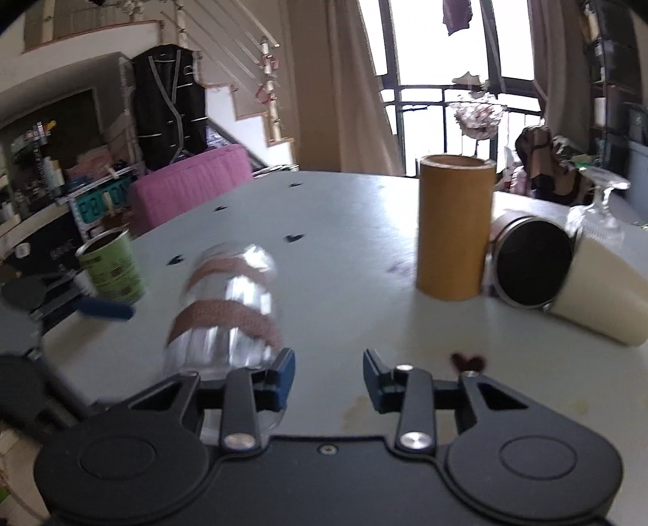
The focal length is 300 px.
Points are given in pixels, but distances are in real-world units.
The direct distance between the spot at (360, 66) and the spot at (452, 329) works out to 264.4 centimeters.
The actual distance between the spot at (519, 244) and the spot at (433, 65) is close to 256.0 centimeters.
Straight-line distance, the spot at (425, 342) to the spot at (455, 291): 6.1 centimeters.
